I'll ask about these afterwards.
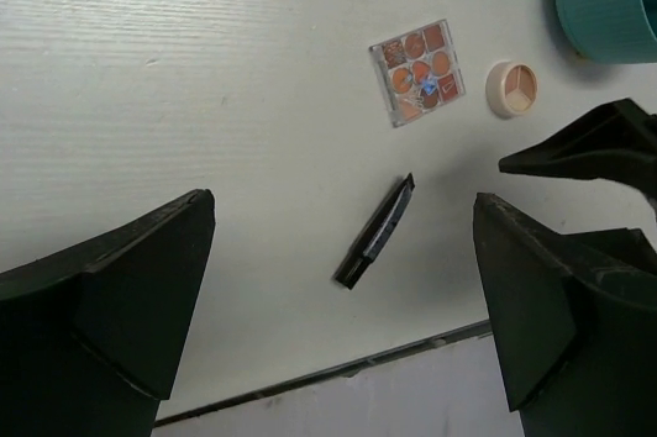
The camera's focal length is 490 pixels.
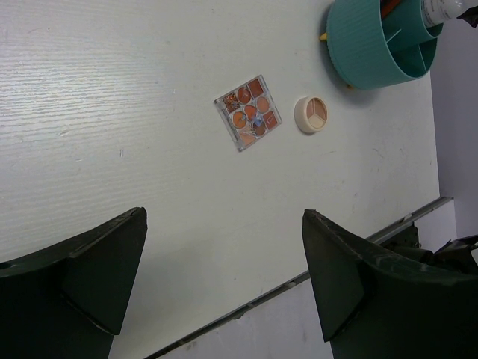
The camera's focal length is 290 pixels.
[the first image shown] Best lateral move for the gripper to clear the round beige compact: left.
